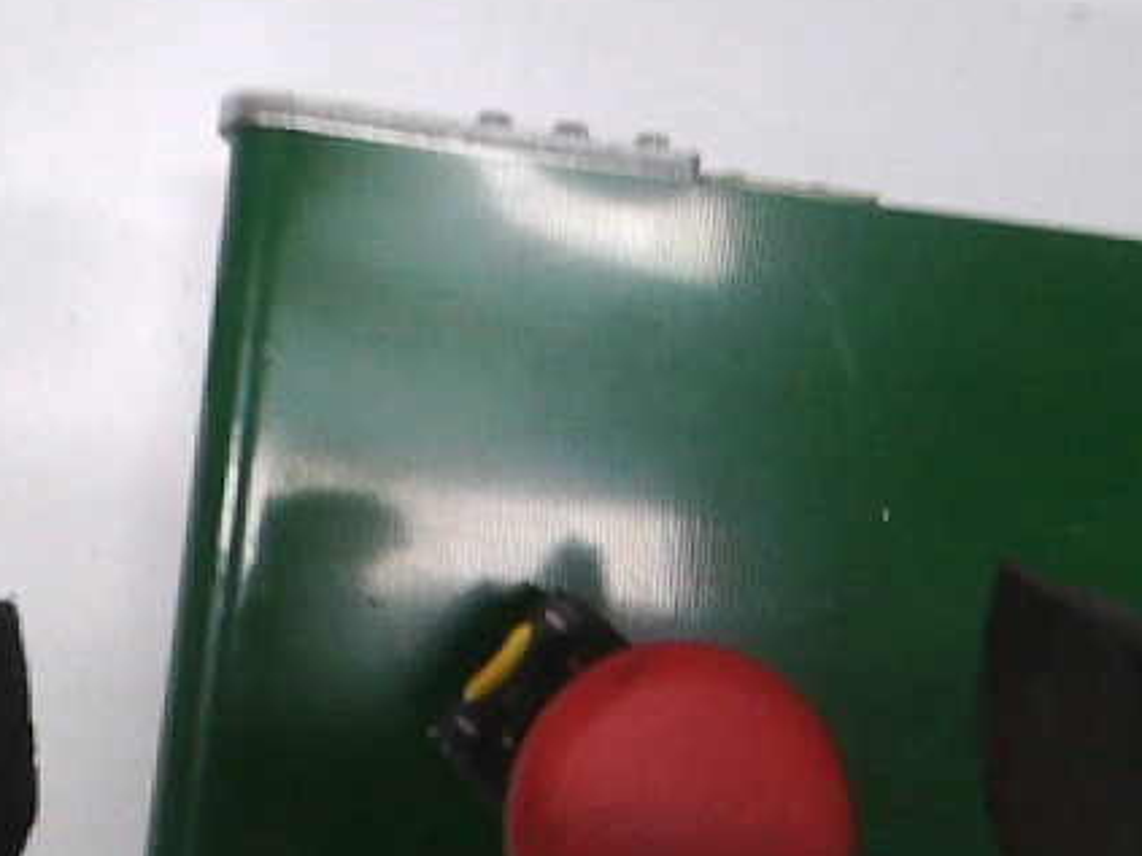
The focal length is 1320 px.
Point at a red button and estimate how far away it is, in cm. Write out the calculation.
Location: (678, 792)
Endpoints: (508, 830), (854, 830)
Apparent size = 854 − 508 = 346 px
True size ≈ 3.9 cm
Depth = focal length × true size / apparent size = 1320 × 3.9 / 346 = 14.9 cm
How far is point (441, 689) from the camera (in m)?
0.214
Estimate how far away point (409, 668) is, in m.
0.214
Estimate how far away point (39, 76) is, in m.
0.283
